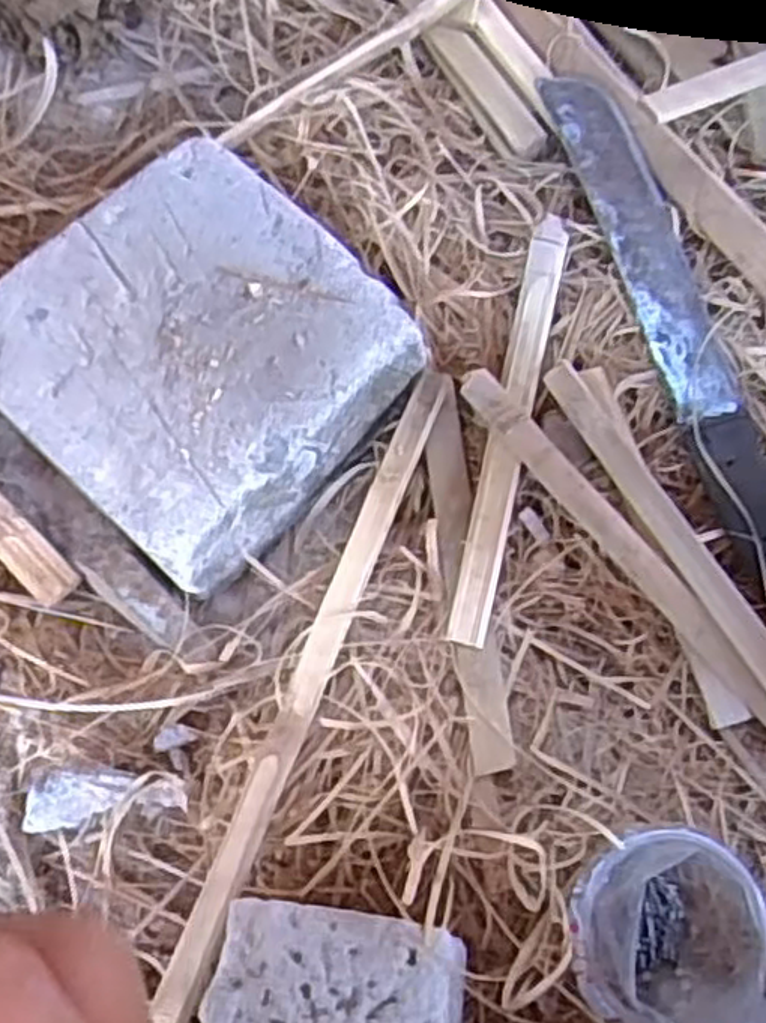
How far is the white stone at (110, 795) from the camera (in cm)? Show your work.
Edge pixels: (24, 805), (186, 789)
Actual span ≈ 8.7 cm
Span in pixels = √((186 - 24)² + (805 - 789)²) = 163 px
Focal length ≈ 990 px
Depth = focal length · actual span / span in pixels = 990 · 8.7 / 163 = 52.8 cm
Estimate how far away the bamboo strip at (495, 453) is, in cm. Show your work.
Edge pixels: (554, 215), (464, 647)
Actual span ≈ 25.4 cm
Span in pixels = √((554 - 464)² + (647 - 215)²) = 441 px
Depth = focal length · actual span / span in pixels = 990 · 25.4 / 441 = 57.0 cm
